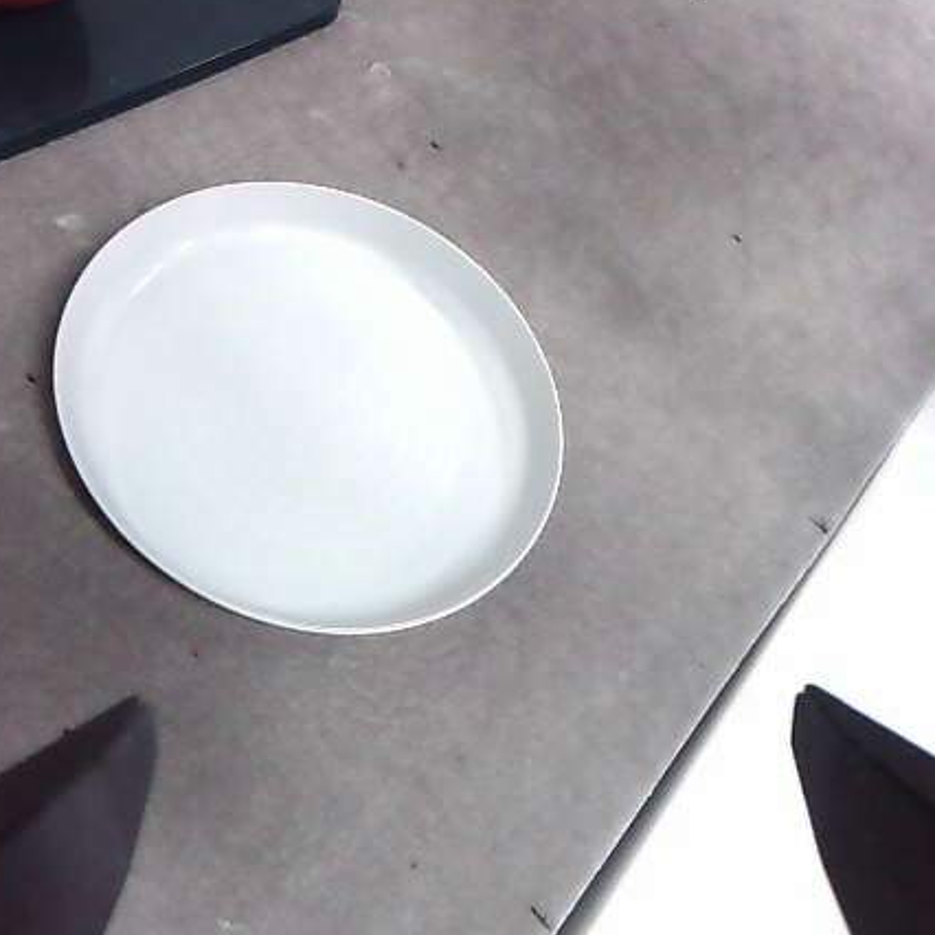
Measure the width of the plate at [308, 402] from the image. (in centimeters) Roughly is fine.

Approx. 19 cm

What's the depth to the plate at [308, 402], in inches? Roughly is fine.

Approx. 15 in

